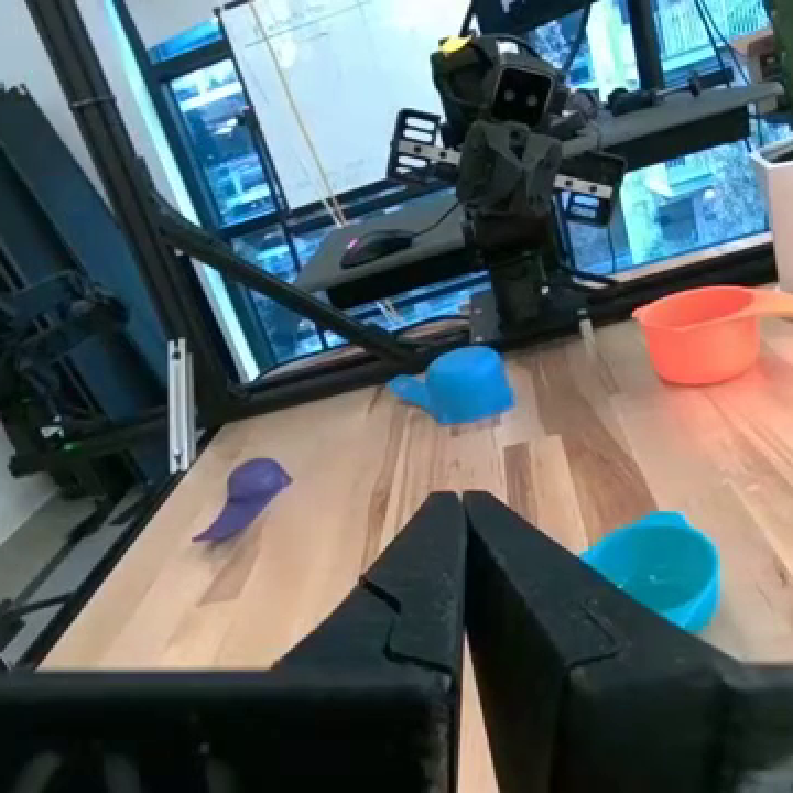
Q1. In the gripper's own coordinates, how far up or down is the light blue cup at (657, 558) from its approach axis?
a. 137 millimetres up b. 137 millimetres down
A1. b

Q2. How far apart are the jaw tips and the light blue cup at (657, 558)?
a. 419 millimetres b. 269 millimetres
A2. b

